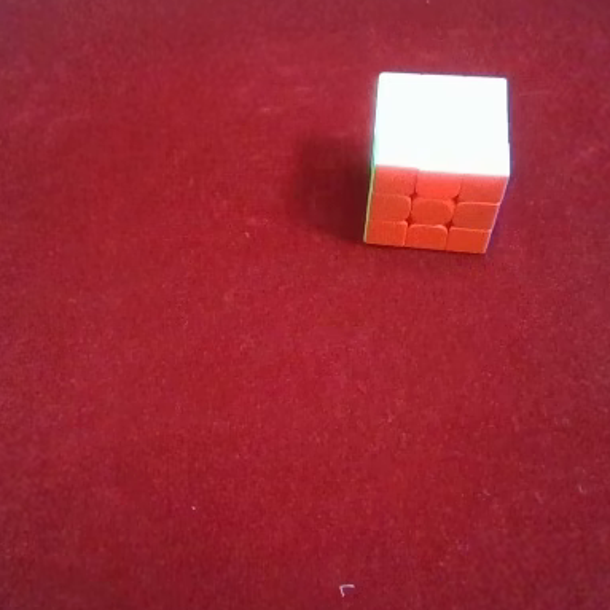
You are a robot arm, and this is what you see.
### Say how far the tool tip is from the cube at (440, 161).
29.9 cm

